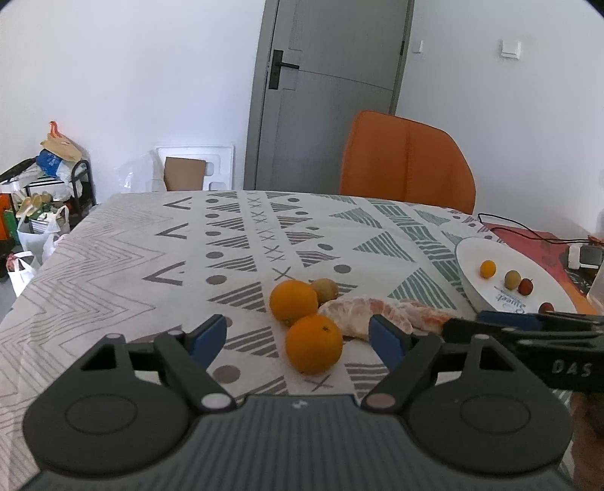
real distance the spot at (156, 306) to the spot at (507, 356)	23.7 centimeters
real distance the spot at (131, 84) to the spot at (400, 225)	158.9 centimeters
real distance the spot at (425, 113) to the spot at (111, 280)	158.0 centimeters
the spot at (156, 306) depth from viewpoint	21.2 centimeters
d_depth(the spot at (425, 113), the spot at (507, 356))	121.9 centimeters
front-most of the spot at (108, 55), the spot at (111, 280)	the spot at (111, 280)
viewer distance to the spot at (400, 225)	41.1 centimeters
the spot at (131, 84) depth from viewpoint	114.8 centimeters
